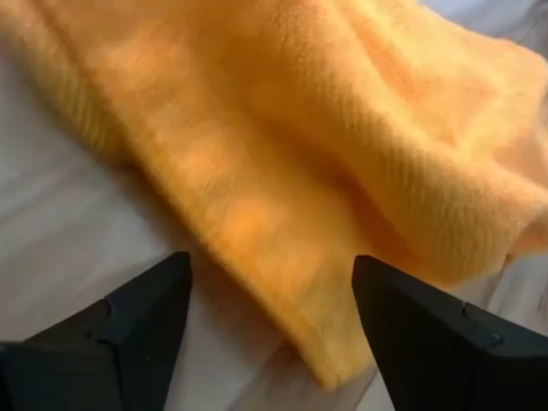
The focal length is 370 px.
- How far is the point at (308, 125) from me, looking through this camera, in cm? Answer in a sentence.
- The estimated depth of the point at (308, 125) from the camera is 11.9 centimeters.
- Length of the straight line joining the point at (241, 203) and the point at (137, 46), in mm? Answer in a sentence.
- The actual distance between the point at (241, 203) and the point at (137, 46) is close to 54 millimeters.
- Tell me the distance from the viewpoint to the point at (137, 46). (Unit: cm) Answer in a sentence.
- In this image, the depth of the point at (137, 46) is roughly 10.2 centimeters.
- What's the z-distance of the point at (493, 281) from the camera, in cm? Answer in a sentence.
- The point at (493, 281) lies at roughly 22.2 centimeters from the camera.
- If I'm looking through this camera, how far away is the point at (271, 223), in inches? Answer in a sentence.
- Seen from the camera, the point at (271, 223) lies at a depth of 4.7 inches.
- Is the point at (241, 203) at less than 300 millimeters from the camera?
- Yes
